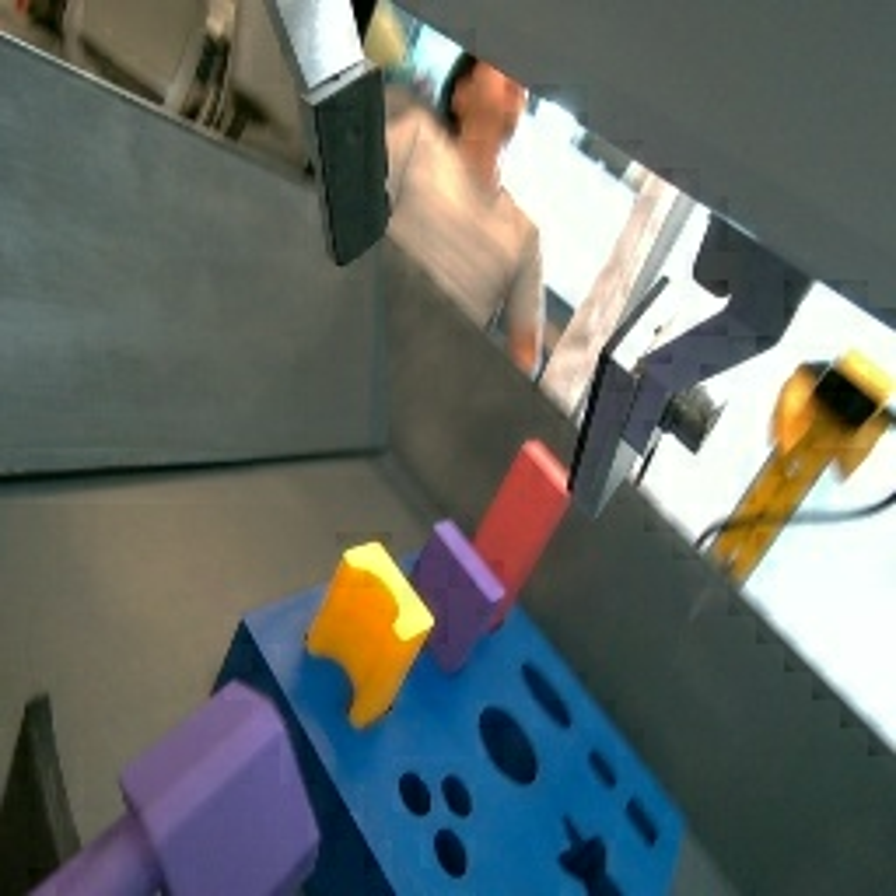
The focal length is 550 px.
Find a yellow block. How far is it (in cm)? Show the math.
Position in the image: (372, 621)
Endpoints: (319, 610), (415, 660)
Apparent size = √((415 − 319)² + (660 − 610)²) = 108 px
Actual size ≈ 5.5 cm
Distance from the camera = focal length × actual size / apparent size = 550 × 5.5 / 108 = 28.0 cm
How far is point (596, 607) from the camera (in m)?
0.515
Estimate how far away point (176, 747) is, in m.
0.168
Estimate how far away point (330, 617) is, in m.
0.289
